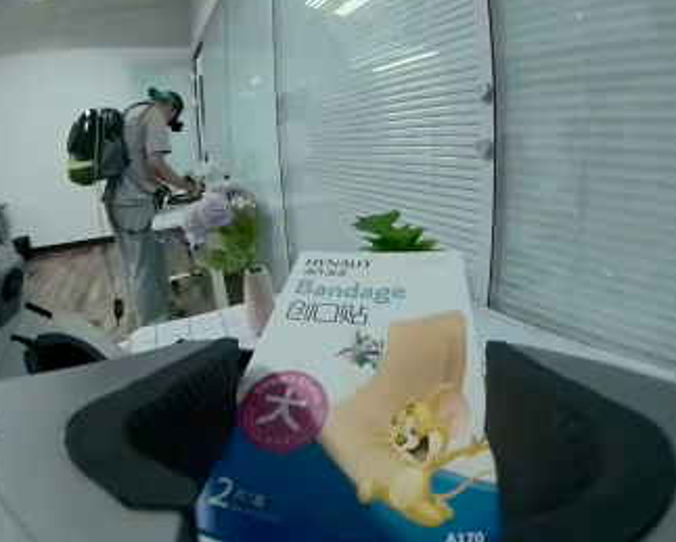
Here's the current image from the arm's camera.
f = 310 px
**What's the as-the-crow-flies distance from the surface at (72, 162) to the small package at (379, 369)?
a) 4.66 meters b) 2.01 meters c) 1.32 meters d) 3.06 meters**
b)

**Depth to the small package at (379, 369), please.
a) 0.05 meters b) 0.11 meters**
b)

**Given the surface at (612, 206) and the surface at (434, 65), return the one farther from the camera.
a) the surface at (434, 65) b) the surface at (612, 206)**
a)

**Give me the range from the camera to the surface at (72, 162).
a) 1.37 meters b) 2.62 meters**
a)

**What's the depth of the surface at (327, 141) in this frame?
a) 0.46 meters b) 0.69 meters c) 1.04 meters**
c)

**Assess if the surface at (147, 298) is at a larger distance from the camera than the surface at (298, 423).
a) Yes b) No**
a)

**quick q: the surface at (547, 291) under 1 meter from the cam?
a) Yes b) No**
a)

